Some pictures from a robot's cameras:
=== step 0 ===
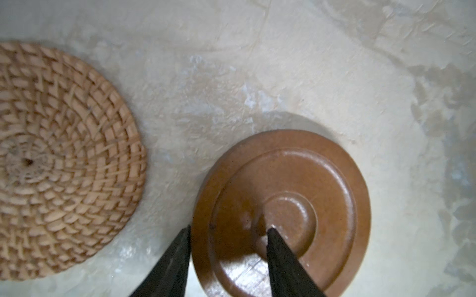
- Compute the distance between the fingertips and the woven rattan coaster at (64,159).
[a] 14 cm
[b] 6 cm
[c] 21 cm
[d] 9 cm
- d
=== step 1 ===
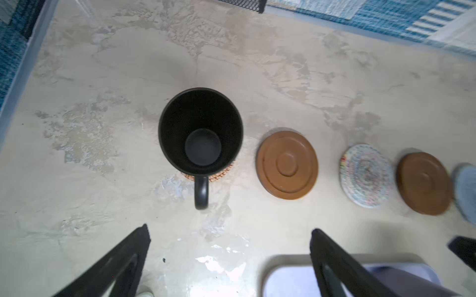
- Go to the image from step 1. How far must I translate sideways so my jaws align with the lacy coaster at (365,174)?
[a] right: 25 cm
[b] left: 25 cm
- a
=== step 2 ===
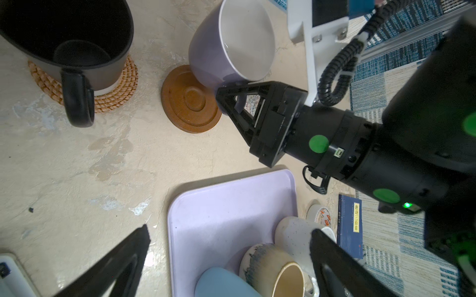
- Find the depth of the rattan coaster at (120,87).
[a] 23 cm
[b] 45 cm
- a
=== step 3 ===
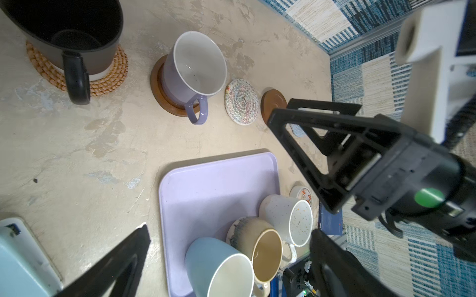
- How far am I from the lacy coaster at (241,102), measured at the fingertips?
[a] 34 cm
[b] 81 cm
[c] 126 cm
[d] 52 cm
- a
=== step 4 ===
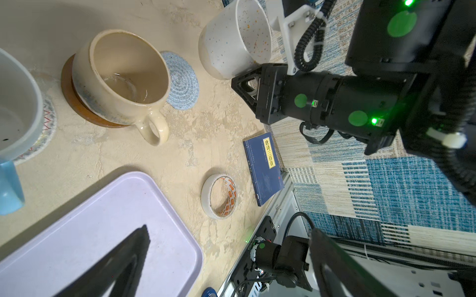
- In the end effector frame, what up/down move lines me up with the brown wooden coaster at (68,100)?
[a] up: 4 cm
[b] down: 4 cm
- a
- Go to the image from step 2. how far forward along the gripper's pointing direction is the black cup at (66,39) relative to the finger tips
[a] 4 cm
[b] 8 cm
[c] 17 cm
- c
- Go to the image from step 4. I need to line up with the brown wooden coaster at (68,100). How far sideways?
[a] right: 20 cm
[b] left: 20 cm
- b
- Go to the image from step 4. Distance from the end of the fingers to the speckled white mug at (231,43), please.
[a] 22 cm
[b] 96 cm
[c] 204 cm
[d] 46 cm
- a
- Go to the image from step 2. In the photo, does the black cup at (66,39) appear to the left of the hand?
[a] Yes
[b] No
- a
